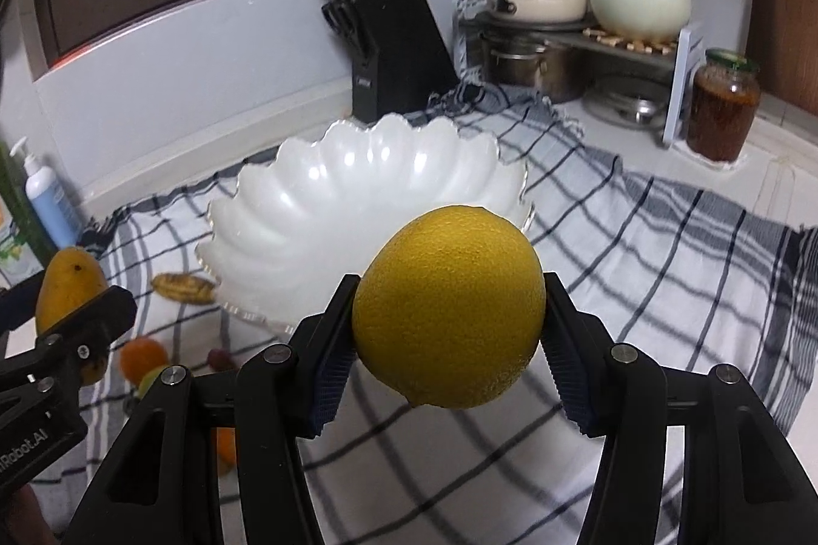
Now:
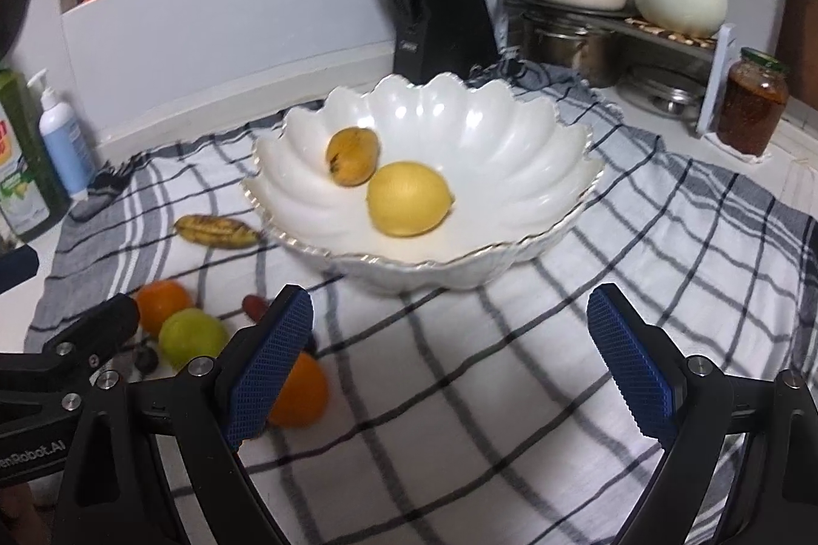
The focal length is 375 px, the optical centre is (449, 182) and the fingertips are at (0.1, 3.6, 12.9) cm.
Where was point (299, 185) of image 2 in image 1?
[253, 242]
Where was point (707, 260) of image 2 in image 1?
[660, 292]
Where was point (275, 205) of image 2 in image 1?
[227, 268]
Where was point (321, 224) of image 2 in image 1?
[275, 279]
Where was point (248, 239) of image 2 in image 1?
[212, 297]
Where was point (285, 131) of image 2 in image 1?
[239, 189]
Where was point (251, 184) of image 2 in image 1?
[204, 250]
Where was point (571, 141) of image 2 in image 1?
[511, 180]
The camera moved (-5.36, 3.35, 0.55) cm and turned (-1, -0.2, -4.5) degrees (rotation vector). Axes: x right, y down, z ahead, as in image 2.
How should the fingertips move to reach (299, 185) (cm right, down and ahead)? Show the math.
Same point in image 1: (253, 242)
Lens distortion: too large to triangulate
Estimated depth ≈ 31.4 cm
Right of the camera ≈ -13.3 cm
Down from the camera ≈ 0.3 cm
From the fingertips = (right, down, depth) - fingertips = (-13.3, 0.3, 31.4) - (0.1, 3.6, 12.9) = (-13.4, -3.3, 18.5) cm
Between the fingers? no
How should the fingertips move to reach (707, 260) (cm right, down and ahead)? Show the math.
Same point in image 1: (660, 292)
Lens distortion: too large to triangulate
Estimated depth ≈ 26.5 cm
Right of the camera ≈ 22.5 cm
Down from the camera ≈ 6.8 cm
From the fingertips = (right, down, depth) - fingertips = (22.5, 6.8, 26.5) - (0.1, 3.6, 12.9) = (22.4, 3.2, 13.6) cm
Between the fingers? no
